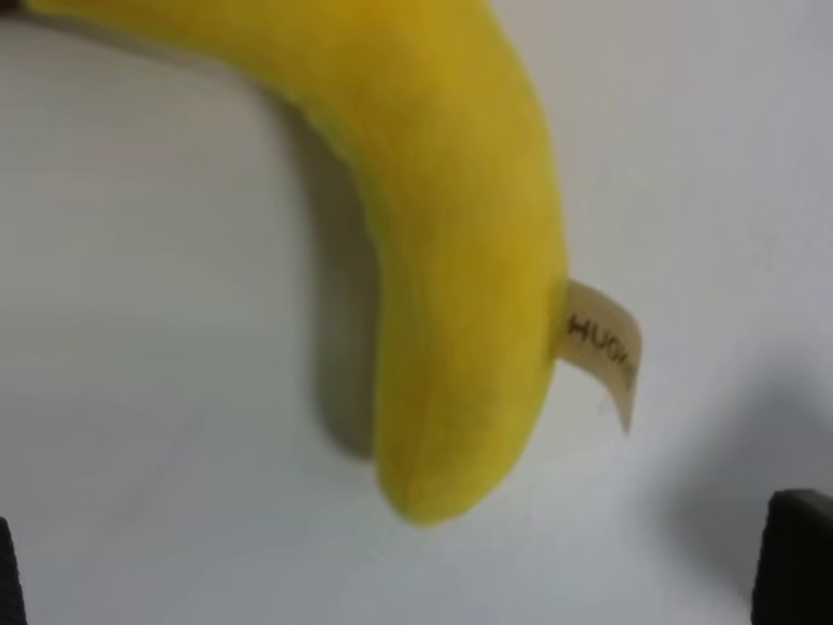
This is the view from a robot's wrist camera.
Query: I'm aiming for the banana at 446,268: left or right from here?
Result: I'm going with right.
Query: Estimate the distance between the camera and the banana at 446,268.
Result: I'd estimate 19.4 cm.
